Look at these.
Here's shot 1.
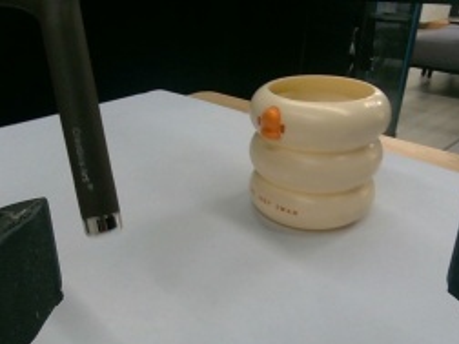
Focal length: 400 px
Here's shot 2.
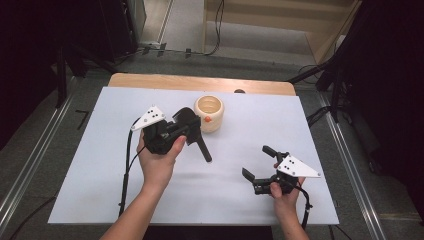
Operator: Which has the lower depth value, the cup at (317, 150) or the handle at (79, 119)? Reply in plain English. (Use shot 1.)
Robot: The handle, I think.
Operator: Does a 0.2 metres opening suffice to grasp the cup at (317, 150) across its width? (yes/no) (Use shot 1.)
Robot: Yes.
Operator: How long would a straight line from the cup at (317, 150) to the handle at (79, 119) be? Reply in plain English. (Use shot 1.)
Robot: Estimated: 0.158 metres.
